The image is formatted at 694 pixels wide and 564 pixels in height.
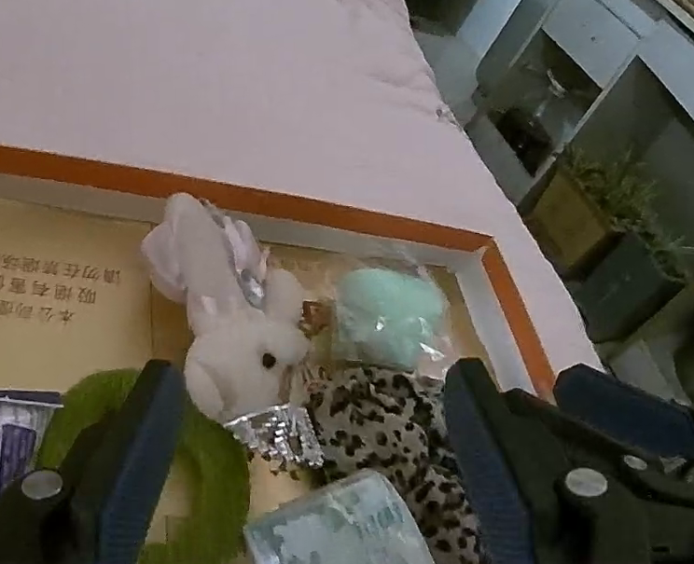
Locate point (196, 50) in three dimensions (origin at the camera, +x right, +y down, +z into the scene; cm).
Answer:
(-10.7, -16.3, 37.3)

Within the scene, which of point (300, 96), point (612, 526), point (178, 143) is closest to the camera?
point (612, 526)

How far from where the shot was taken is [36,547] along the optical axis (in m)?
0.062

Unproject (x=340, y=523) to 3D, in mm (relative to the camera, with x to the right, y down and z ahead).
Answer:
(-2, 78, 173)

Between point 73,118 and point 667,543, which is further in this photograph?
point 73,118

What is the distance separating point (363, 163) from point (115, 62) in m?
0.178

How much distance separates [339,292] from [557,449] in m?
0.173

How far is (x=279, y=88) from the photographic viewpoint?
39.1 centimetres

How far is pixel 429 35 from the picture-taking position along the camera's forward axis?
2292 mm

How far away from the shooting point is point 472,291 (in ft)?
1.076

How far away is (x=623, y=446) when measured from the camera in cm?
13.4

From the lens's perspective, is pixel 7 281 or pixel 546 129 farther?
pixel 546 129

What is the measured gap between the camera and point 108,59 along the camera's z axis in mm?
323

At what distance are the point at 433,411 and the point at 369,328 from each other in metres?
0.044

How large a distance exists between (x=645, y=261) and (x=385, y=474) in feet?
4.003

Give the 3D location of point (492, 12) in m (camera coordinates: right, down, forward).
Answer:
(0.655, -1.170, 2.266)

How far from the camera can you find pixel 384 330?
23.8 centimetres

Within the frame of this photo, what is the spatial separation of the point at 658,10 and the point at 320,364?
4.343 ft

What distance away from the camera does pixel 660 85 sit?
127.0 cm

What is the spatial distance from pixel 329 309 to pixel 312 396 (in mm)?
61

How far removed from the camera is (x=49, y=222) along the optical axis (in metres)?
0.225

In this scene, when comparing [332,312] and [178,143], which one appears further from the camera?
[178,143]

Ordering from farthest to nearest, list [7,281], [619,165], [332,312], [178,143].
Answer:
[619,165], [178,143], [332,312], [7,281]
